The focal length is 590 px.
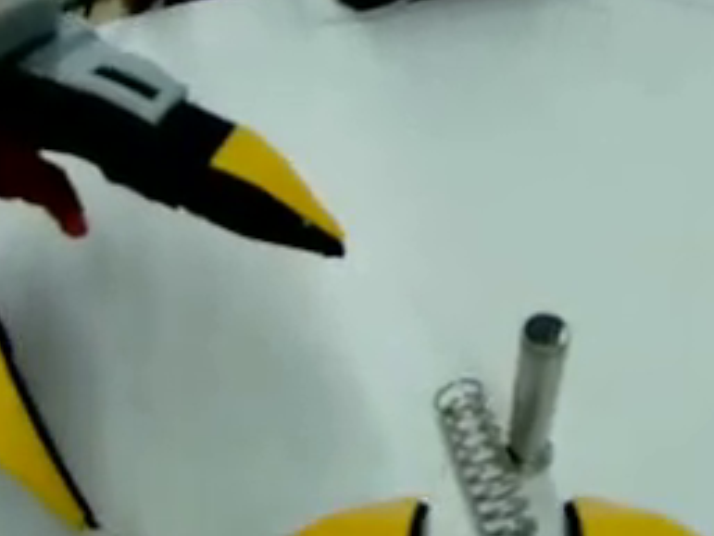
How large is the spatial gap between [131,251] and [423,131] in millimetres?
165

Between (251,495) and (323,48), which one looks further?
(323,48)

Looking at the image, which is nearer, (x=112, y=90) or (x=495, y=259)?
(x=112, y=90)

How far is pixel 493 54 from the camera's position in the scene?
15.27 inches

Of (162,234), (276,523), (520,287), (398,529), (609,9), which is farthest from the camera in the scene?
(609,9)

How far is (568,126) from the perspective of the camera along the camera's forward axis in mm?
304

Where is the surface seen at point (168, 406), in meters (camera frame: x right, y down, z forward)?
(-0.068, 0.048, 0.195)

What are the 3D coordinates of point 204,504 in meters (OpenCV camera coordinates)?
(-0.050, 0.072, 0.166)

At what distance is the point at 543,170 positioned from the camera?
0.899 ft

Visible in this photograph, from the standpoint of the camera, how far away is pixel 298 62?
0.402 m

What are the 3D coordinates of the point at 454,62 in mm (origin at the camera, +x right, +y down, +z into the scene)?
(63, -141, 379)

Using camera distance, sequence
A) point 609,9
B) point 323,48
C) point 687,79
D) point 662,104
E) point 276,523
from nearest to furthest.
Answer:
point 276,523
point 662,104
point 687,79
point 323,48
point 609,9

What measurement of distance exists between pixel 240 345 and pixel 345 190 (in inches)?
3.91

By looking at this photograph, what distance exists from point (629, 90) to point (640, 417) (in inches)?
9.78

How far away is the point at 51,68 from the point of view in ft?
0.535

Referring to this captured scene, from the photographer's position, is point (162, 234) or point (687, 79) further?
point (687, 79)

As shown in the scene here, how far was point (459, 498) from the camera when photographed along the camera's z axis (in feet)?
0.521

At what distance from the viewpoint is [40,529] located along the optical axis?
161mm

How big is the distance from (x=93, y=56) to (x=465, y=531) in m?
0.188

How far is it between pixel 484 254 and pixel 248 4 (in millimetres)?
428

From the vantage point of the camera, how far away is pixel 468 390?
17.5 cm

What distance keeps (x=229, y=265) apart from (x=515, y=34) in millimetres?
303

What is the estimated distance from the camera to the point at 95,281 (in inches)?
9.75
